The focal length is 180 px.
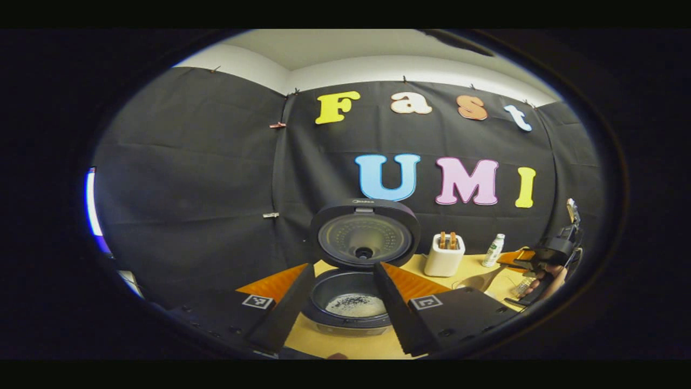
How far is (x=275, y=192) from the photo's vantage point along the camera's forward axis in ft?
3.636

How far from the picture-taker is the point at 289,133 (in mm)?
1067

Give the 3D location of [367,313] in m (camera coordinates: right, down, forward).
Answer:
(0.057, 0.338, 0.346)

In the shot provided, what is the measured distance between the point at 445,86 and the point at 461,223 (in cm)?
92.6

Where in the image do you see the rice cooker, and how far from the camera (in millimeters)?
[353,318], 246 millimeters

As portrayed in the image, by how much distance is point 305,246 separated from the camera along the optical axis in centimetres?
116.2

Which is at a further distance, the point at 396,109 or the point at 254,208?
the point at 254,208

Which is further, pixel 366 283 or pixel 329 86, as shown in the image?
pixel 329 86

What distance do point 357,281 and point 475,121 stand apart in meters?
1.061

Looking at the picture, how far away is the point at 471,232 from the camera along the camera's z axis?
788 millimetres

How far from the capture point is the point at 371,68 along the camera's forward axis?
90.4 cm

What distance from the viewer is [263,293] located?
0.086 meters

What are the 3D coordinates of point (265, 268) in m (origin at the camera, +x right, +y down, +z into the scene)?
(-0.571, 0.578, 1.032)

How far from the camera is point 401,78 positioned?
83.7cm

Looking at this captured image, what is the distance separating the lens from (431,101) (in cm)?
75.6

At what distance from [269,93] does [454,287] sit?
163.6 cm

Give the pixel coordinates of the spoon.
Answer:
(481, 279)

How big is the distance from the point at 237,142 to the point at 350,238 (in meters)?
0.886
